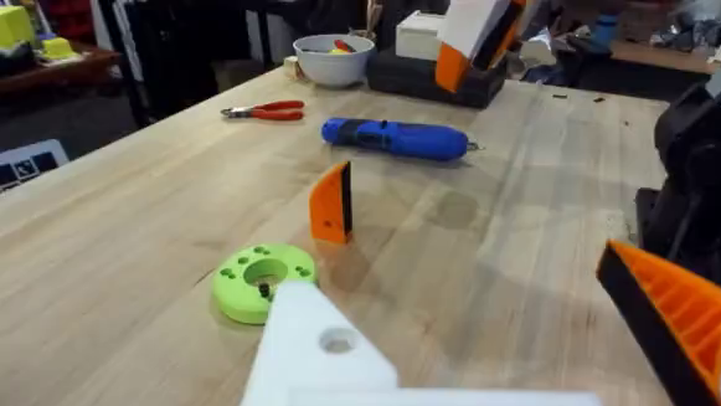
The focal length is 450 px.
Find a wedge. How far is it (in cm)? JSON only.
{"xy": [331, 203], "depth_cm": 44.5}
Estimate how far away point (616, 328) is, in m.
0.380
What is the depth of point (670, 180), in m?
0.413
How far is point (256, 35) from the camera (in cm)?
266.9
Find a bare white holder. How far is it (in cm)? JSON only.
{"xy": [315, 360], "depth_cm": 11.8}
